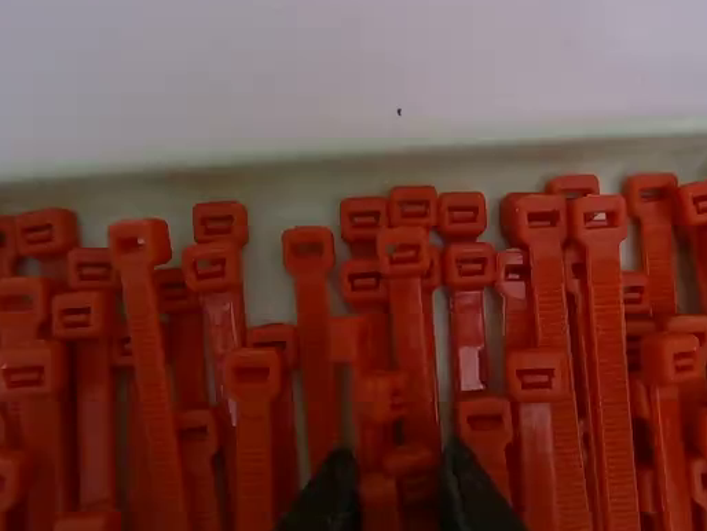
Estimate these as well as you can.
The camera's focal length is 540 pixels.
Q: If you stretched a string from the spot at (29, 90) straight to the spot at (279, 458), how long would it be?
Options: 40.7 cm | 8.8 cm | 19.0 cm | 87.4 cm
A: 8.8 cm
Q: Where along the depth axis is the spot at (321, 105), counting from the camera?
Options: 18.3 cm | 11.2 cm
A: 11.2 cm
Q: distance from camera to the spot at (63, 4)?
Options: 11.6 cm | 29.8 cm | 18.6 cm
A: 11.6 cm
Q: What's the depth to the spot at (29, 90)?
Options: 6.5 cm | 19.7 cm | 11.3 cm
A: 11.3 cm
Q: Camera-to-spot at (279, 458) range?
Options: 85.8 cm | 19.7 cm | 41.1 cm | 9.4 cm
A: 9.4 cm
